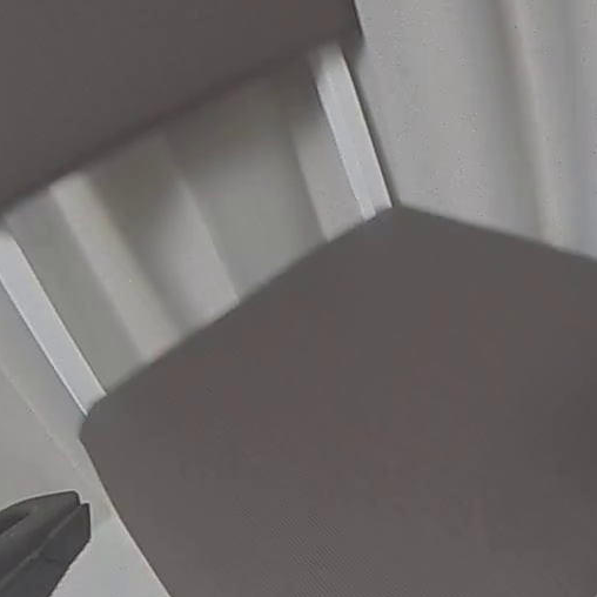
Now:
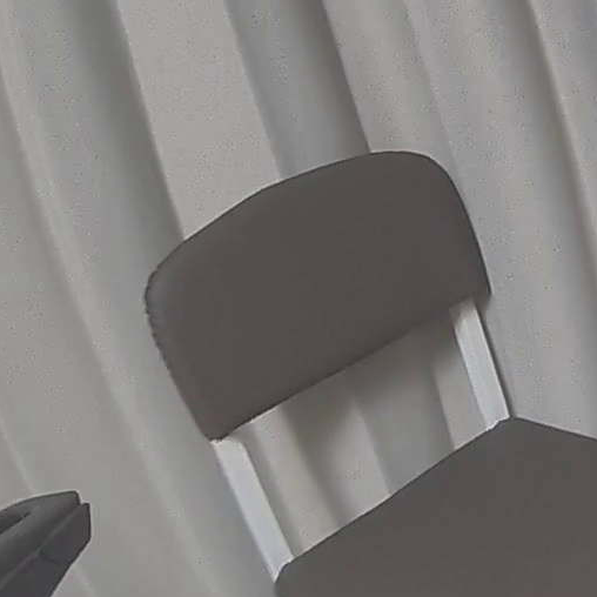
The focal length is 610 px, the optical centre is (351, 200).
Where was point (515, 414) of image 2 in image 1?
[398, 200]
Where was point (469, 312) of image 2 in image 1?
[334, 62]
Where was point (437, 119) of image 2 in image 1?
out of view
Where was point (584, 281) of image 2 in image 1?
[488, 19]
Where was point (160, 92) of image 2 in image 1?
out of view
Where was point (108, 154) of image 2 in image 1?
out of view
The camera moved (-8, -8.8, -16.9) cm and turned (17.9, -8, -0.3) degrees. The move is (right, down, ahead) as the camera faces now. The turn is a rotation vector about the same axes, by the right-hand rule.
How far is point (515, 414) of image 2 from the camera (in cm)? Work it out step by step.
Match in image 1: (398, 200)
Lens distortion: too large to triangulate
Estimated depth: about 75.8 cm
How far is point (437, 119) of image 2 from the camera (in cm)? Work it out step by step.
Match in image 1: out of view, so can't triangulate
Estimated depth: about 69.4 cm
